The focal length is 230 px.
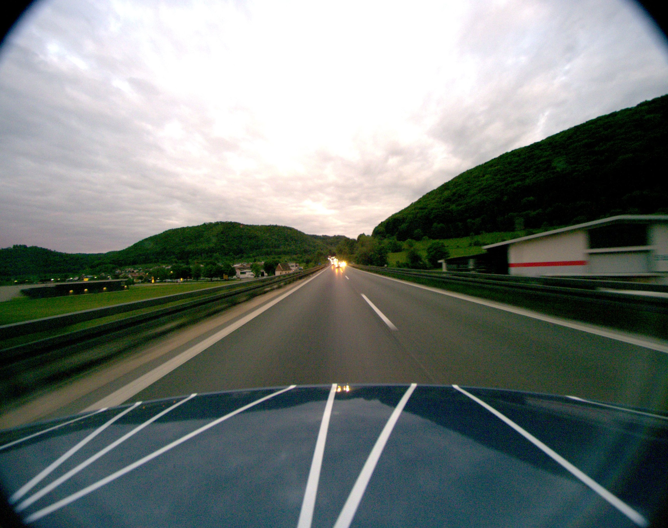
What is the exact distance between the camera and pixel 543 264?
3235cm

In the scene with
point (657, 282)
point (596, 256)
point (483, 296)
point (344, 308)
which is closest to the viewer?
point (344, 308)

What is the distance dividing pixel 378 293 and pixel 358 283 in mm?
6384

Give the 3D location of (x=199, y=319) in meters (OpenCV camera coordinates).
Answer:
(-4.05, 1.55, 6.97)

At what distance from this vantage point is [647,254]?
26.9 metres

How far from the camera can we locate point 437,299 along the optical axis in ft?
33.3

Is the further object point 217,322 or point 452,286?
point 452,286

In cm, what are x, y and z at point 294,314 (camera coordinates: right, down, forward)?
(-140, 164, 807)

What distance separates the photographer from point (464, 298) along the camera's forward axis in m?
10.1

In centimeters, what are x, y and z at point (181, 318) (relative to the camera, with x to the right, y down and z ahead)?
(-373, 126, 567)

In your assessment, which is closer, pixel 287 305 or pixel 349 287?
pixel 287 305

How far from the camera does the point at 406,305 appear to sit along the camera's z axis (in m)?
8.94

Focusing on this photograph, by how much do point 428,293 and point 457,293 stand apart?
4.31 ft

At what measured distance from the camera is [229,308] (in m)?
8.97

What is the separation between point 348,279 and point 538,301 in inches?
672

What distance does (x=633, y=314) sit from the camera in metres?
4.70

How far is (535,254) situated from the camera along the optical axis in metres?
32.8

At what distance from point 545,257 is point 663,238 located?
389 inches

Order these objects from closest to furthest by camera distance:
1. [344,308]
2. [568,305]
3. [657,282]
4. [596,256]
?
[568,305], [344,308], [657,282], [596,256]

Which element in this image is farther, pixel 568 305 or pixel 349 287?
pixel 349 287

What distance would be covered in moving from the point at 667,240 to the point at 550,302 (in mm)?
36253

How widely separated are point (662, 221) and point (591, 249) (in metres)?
6.10

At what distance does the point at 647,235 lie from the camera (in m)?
26.6
